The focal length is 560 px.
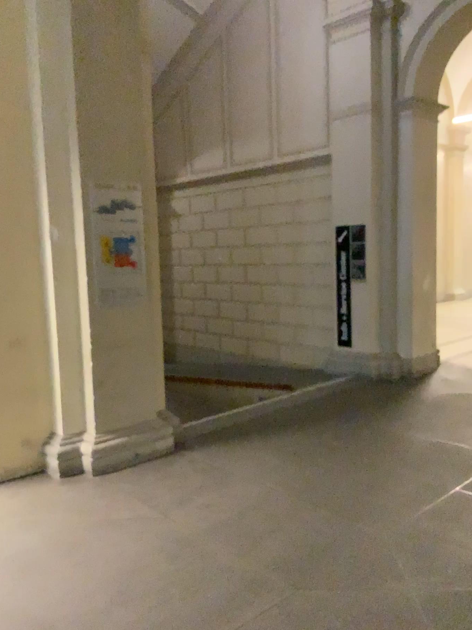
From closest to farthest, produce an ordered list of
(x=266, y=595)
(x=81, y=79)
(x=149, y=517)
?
(x=266, y=595) < (x=149, y=517) < (x=81, y=79)

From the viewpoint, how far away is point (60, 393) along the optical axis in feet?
13.6

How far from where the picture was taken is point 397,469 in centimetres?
389

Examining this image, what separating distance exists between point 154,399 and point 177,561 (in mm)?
1736

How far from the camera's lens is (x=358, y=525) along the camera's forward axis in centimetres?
315

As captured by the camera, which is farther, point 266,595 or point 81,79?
point 81,79

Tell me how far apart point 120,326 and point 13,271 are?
2.74 ft

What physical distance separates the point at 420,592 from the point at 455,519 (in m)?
0.77

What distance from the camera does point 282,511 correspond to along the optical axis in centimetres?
333

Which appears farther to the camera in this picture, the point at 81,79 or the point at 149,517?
the point at 81,79

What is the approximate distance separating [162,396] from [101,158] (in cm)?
190

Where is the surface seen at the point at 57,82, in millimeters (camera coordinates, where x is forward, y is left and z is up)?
(3822, 1215, 1580)

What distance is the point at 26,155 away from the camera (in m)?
3.90

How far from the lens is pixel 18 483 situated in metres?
3.88

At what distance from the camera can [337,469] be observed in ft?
12.9

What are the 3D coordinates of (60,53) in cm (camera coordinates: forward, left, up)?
(379, 119, 176)

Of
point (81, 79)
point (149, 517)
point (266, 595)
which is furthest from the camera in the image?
point (81, 79)

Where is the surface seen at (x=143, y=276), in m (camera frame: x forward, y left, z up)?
(4.23, 0.69, 0.29)

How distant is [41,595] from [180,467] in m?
1.57

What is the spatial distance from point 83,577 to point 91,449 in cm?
139

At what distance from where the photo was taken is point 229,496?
357 cm

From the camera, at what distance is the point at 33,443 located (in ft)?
13.4
